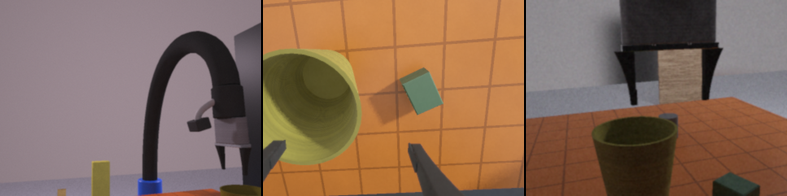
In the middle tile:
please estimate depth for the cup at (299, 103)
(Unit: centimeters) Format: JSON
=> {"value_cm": 17.6}
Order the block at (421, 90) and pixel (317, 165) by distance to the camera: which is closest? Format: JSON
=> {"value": "block at (421, 90)"}
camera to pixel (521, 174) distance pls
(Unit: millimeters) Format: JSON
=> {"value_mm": 291}
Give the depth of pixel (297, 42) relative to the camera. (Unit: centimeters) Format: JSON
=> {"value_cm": 17.9}
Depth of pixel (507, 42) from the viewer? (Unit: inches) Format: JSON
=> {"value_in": 8.4}
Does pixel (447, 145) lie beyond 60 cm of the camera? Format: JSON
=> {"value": false}
